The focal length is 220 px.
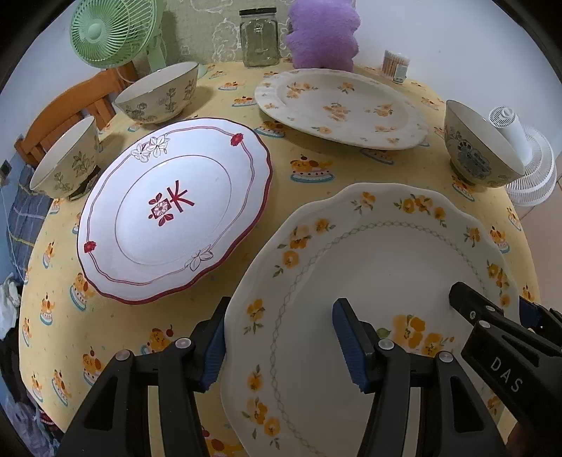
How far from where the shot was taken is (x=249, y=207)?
127mm

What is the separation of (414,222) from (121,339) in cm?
23.4

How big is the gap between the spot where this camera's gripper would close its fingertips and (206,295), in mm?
51

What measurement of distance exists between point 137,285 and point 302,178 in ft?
0.49

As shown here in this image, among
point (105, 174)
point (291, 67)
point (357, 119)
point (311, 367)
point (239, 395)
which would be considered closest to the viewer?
point (239, 395)

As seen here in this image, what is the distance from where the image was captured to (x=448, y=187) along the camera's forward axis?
17.8 cm

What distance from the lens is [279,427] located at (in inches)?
3.19

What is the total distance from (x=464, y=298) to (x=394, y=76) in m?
0.45

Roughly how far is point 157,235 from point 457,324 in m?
0.24

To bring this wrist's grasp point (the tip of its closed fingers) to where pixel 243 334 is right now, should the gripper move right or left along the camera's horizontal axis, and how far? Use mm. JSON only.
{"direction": "left", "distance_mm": 18}

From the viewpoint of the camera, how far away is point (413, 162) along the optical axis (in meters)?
0.19

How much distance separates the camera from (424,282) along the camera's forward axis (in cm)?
12.6

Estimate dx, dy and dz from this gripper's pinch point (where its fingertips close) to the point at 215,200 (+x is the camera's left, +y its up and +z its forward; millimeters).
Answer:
(53, 69, 30)

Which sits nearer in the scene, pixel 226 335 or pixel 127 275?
pixel 226 335

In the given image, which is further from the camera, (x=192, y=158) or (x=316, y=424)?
(x=192, y=158)

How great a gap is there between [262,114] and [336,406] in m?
0.29

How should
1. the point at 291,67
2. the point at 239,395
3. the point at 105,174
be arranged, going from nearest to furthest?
the point at 239,395 < the point at 105,174 < the point at 291,67

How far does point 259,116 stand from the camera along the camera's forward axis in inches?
8.85

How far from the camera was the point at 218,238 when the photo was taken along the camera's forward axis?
0.12 m

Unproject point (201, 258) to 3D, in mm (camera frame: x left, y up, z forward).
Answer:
(46, -7, 114)

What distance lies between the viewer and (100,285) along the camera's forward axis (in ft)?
0.34

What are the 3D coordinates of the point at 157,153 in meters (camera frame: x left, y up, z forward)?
(0.125, 0.091, 0.175)

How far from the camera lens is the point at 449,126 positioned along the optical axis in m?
0.15

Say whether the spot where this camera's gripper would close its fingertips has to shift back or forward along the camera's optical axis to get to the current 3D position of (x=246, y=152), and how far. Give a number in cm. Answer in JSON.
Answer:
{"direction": "forward", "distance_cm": 2.4}

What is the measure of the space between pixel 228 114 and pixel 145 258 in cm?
20.0

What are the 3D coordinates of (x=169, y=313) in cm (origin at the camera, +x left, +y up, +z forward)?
(7.8, -4.7, 12.8)

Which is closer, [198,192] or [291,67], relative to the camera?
[198,192]
